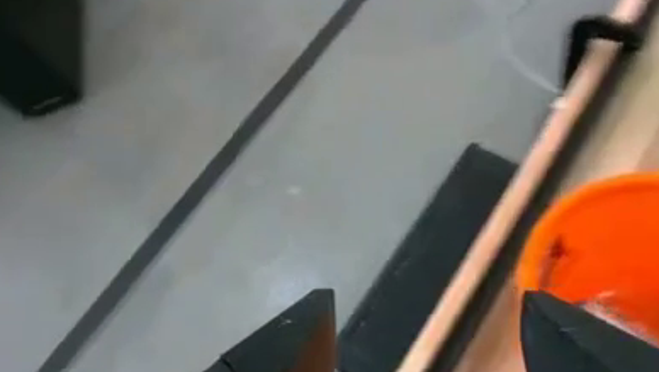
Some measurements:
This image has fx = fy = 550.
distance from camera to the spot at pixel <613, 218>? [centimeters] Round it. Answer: roughly 39 cm
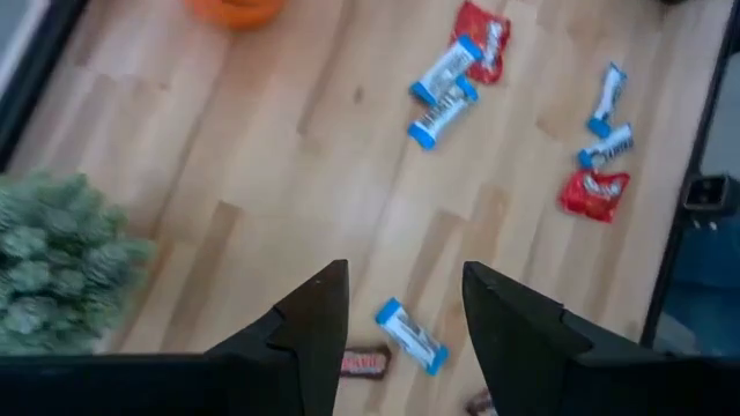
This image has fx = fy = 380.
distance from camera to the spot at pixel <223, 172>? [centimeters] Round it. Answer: roughly 38 cm
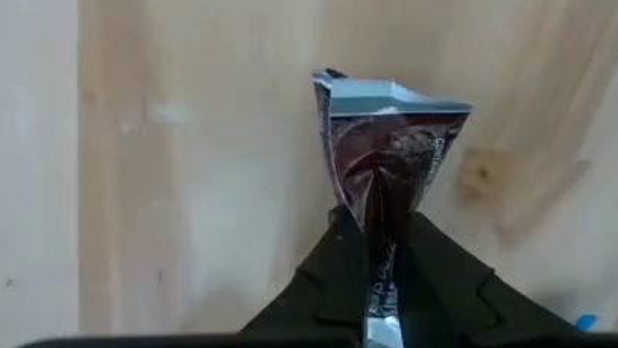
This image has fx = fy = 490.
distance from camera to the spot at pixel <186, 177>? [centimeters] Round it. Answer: roughly 11 cm
